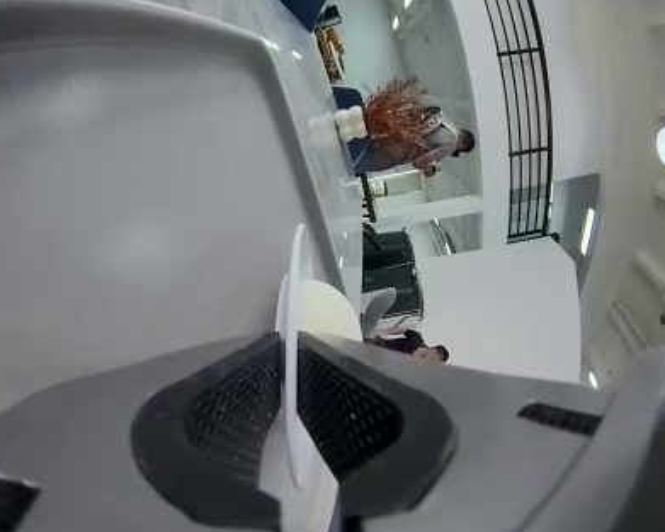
Of the surface at column 249, row 260 and the surface at column 470, row 187, the more remote from the camera is the surface at column 470, row 187.
From the lens, the surface at column 492, row 322 is about 304.5cm away.
The surface at column 193, row 164 sits 10.6cm from the camera.
Of the surface at column 203, row 28 and the surface at column 443, row 45, the shallower in depth is the surface at column 203, row 28.
The picture puts the surface at column 215, row 260 at a depth of 12.3cm.
Measured in 3D, the distance from the surface at column 249, row 260 to the surface at column 443, row 45 is 479.3cm.
The direct distance between the surface at column 203, row 28 and the surface at column 492, row 322 works out to 367.1cm.
